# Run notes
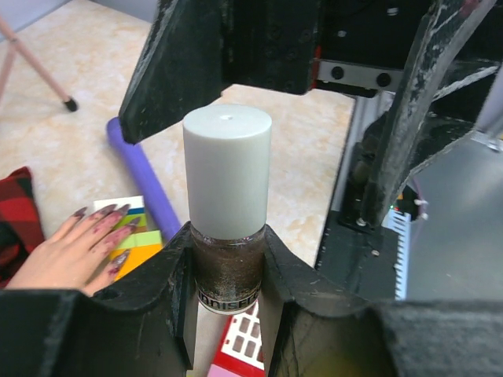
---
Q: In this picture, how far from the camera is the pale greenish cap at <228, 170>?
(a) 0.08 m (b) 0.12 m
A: a
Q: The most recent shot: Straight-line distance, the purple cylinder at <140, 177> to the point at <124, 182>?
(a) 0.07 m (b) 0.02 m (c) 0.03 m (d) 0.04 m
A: d
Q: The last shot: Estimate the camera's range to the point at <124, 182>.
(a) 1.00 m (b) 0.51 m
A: b
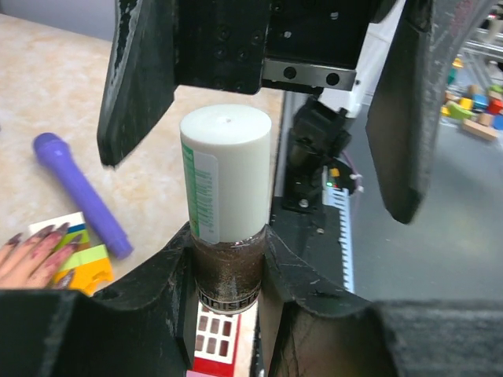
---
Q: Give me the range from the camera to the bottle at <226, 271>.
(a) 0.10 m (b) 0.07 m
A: a
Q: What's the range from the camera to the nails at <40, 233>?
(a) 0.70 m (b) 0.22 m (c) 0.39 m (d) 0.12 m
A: c
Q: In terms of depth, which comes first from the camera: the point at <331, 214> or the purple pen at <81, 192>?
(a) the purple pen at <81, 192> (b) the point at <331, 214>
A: a
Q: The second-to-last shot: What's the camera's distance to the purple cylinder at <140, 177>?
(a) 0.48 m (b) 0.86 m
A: a
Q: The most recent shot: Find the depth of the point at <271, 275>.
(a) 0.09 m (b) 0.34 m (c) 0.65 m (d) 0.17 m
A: a
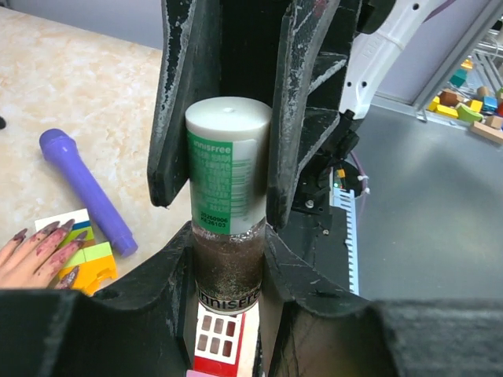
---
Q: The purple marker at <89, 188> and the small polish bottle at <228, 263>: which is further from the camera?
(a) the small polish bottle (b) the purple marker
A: b
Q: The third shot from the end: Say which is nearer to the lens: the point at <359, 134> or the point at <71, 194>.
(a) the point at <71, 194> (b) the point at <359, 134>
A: a
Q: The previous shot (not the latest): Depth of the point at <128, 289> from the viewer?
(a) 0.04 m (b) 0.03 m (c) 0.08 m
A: c
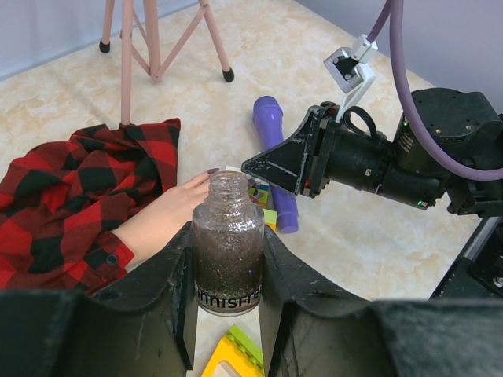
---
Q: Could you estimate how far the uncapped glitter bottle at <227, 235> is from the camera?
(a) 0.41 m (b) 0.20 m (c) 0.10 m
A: c
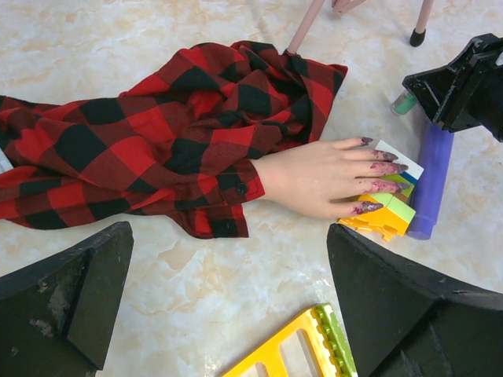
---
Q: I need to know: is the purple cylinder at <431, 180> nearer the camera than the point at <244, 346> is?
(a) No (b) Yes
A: a
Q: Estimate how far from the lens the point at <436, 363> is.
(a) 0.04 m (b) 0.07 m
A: b
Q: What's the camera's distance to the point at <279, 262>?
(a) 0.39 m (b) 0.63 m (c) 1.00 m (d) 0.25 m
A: a
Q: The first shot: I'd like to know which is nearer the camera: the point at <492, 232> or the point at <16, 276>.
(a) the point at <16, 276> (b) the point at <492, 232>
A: a
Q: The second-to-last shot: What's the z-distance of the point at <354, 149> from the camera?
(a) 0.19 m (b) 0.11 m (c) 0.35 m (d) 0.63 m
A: c
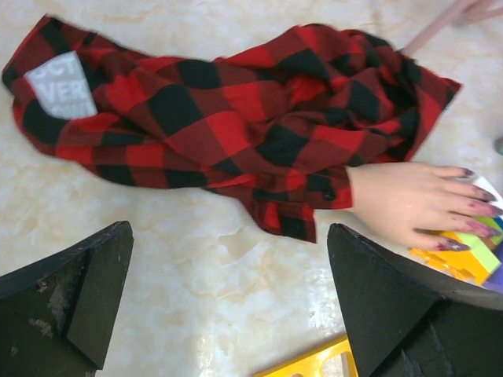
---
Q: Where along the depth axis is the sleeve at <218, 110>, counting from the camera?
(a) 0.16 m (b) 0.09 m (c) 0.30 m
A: c
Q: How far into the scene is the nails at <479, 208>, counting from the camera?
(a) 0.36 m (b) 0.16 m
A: a
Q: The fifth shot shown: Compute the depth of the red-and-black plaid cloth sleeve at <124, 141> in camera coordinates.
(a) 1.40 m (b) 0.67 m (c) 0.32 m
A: c
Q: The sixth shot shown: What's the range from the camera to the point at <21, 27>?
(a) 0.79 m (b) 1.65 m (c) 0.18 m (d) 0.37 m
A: d
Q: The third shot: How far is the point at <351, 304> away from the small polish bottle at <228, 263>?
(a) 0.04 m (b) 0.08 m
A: a
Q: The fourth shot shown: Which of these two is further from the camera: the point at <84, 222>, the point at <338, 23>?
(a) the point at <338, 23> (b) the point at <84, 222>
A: a
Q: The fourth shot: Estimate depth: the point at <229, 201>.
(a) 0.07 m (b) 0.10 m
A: b
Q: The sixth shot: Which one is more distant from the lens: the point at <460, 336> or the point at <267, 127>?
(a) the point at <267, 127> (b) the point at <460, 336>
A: a
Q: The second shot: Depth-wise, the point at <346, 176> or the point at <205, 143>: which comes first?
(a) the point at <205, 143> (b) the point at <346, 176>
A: a
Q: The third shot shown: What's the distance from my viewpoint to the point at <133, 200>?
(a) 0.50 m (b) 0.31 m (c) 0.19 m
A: a
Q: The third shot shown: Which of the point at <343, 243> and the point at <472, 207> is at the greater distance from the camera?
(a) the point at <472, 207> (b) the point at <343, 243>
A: a
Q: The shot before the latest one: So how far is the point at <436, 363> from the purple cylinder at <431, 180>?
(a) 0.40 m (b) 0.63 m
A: a
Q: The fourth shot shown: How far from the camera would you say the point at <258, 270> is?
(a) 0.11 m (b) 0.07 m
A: a
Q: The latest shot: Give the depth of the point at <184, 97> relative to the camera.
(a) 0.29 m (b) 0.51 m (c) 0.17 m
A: a
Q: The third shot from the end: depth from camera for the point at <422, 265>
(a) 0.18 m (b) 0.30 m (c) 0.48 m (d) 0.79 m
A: c
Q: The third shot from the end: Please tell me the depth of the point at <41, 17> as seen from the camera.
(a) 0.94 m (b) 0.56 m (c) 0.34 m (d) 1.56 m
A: b
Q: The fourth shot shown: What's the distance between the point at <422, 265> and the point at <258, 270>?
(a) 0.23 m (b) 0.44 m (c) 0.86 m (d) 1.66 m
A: b
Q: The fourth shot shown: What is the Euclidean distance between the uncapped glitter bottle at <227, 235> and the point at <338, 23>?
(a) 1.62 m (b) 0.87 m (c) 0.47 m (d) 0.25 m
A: b
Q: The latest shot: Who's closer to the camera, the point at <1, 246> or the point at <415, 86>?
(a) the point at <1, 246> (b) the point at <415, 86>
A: a
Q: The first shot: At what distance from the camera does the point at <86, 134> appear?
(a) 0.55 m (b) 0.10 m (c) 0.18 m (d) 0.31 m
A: a
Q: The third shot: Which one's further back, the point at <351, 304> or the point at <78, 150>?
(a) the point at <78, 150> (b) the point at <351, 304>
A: a
